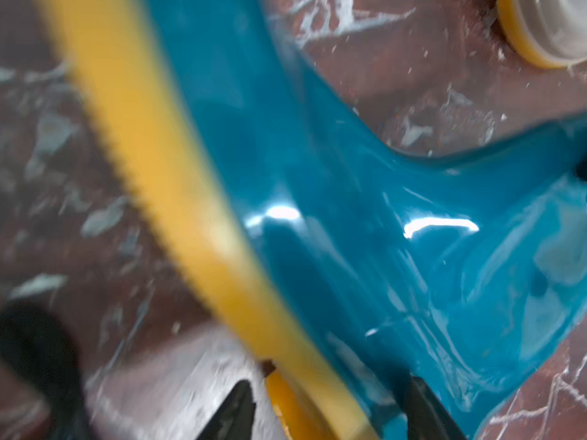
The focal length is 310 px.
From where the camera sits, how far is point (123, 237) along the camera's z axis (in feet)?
0.413

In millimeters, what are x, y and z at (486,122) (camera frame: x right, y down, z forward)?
(132, -62, 196)

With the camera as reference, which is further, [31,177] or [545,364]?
[545,364]

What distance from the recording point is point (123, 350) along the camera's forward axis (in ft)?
0.417

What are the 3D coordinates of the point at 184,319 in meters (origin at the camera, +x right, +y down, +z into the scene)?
(-0.044, 0.039, 0.134)

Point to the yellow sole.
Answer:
(154, 208)

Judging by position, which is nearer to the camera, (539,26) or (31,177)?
(31,177)

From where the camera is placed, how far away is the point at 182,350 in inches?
5.29

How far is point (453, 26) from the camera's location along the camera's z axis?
18.3 cm

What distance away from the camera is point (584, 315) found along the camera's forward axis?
0.249 meters

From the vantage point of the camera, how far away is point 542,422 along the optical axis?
22.9 cm

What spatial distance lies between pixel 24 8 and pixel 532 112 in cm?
28.9

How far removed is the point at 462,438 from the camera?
66 millimetres

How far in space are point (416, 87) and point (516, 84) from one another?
0.320 feet

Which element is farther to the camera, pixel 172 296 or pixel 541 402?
pixel 541 402

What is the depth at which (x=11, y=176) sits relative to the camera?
0.375 feet

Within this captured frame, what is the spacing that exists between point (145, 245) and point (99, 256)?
0.59 inches
